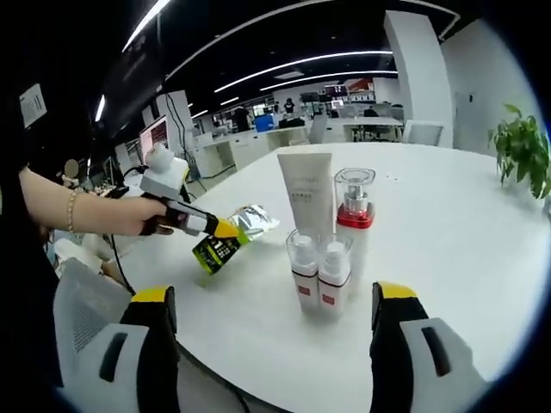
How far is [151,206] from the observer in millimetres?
232

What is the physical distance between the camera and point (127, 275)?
347 mm

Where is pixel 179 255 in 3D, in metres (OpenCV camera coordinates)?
(-0.227, 0.118, 0.390)

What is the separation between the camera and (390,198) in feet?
1.32

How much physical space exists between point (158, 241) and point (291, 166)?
489mm

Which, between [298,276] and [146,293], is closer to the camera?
[146,293]

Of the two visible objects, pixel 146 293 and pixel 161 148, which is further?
pixel 161 148

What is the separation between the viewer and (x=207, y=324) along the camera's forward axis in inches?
8.69

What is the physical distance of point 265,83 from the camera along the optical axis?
4.93 m

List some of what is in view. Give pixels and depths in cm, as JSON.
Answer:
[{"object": "upright white tube", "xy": [310, 196], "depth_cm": 19.3}, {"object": "pouch", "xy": [221, 249], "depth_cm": 29.8}, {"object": "red collar", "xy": [355, 218], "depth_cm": 16.5}]

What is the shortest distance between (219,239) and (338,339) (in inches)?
9.44

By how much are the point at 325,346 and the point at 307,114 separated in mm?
5665

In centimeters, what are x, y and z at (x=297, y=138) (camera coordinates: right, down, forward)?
(38.3, -107.6, 271.2)

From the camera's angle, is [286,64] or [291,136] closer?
[291,136]

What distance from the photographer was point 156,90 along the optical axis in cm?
40.6

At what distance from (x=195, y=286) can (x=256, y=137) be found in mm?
2702

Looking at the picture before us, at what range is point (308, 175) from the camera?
184mm

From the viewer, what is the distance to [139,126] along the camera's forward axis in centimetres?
381.6
